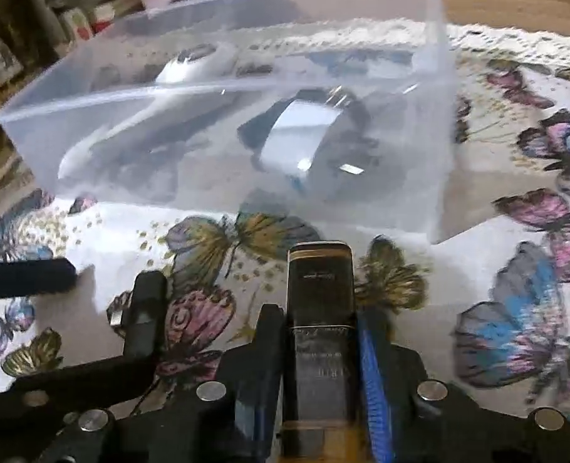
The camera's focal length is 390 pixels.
pixel of the dark gold-capped rectangular bottle: (321, 311)
depth reading for pixel (488, 218) (centimetres): 15.6
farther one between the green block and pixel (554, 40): not in this picture
distance camera to pixel (483, 237) (centimetres): 15.0
